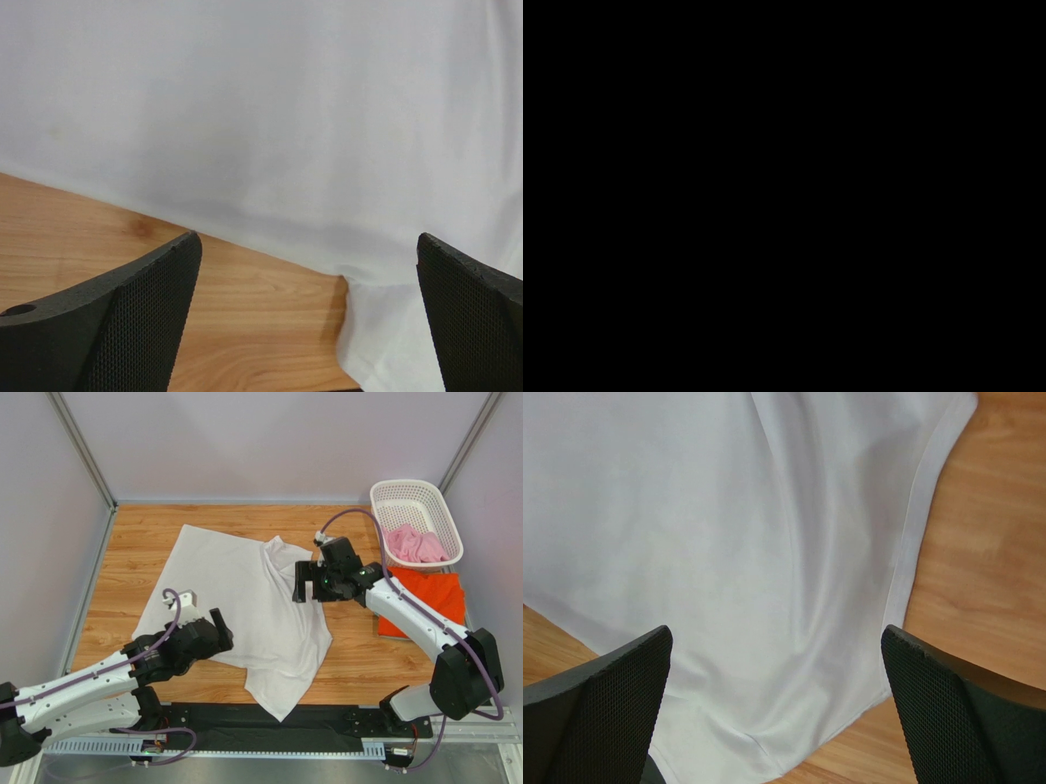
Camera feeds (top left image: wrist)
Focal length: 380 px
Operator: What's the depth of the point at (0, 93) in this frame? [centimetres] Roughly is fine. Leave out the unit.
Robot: 23
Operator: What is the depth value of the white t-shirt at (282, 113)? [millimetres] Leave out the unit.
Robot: 267
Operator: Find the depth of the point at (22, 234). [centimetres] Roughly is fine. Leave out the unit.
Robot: 23
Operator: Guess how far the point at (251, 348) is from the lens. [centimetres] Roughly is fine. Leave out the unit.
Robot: 27
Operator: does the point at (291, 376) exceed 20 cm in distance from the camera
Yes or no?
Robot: Yes.
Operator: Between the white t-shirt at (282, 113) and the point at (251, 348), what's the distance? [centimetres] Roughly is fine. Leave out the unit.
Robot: 17
